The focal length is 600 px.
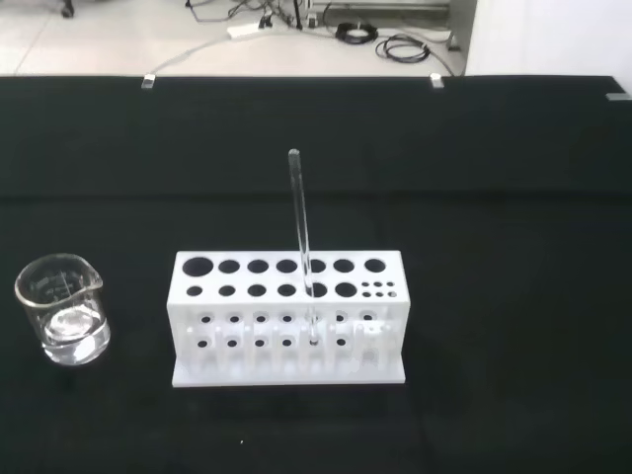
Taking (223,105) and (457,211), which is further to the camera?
(223,105)

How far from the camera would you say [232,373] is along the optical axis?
0.599 metres

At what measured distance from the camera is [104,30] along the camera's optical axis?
282.4 cm

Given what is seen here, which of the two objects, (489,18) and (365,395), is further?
(489,18)

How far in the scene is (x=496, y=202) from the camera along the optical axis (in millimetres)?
824

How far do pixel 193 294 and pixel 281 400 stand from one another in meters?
0.134

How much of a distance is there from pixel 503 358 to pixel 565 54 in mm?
906

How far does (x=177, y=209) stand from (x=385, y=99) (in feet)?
1.399

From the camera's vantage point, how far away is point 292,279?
583 millimetres

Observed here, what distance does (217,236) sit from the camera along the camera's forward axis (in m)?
0.755

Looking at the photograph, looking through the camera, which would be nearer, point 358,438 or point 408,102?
point 358,438

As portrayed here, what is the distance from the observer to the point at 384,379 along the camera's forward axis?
60.3cm

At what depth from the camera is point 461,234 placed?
2.540 feet

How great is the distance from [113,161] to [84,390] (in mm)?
384

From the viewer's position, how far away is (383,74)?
8.639 ft

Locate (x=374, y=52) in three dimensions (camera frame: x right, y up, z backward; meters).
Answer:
(0.258, 0.853, -2.795)

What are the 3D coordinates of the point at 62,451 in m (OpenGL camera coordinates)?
(-0.227, -0.191, -0.541)

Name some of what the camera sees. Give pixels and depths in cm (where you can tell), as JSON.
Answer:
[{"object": "white test tube rack", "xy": [287, 316], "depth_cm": 59.0}, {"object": "glass rod", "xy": [301, 227]}]
